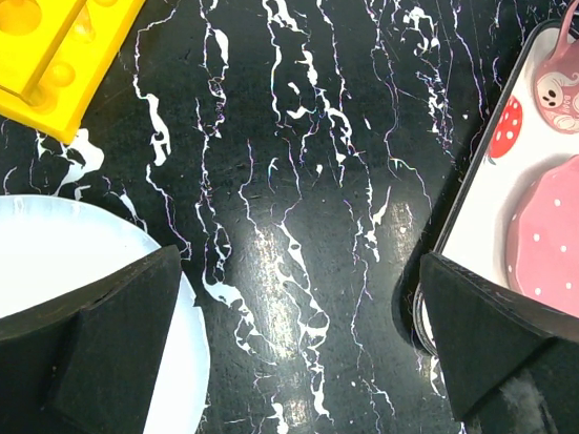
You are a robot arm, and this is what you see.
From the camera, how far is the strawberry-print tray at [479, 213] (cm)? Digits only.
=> 36.4
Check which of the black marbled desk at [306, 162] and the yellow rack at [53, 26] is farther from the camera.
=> black marbled desk
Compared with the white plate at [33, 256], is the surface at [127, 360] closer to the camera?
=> yes
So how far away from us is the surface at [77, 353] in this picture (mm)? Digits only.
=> 83
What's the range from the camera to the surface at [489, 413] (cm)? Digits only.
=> 9.5
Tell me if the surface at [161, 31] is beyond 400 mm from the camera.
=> no
